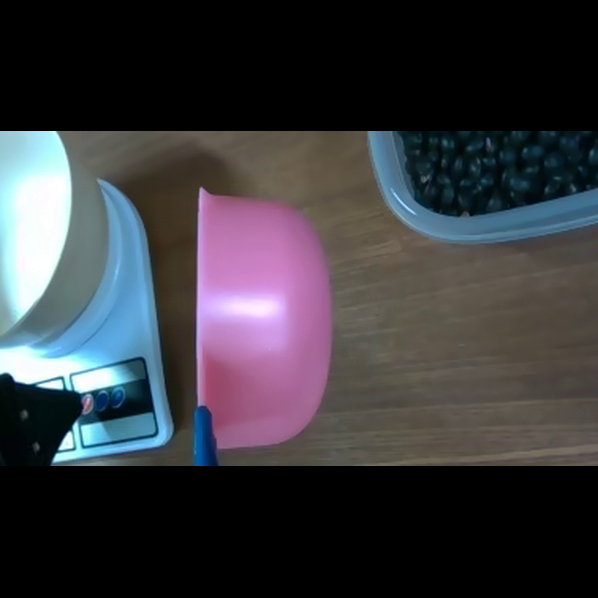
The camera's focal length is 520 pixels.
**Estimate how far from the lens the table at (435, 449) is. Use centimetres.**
29.8

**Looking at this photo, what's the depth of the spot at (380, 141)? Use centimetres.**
26.9

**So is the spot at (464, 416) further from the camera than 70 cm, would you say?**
nope

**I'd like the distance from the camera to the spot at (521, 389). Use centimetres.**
29.3

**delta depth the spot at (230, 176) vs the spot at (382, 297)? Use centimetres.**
4.9

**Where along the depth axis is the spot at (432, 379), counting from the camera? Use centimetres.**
30.6

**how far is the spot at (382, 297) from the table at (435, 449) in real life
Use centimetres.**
9.4

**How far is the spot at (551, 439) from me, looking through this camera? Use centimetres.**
28.3

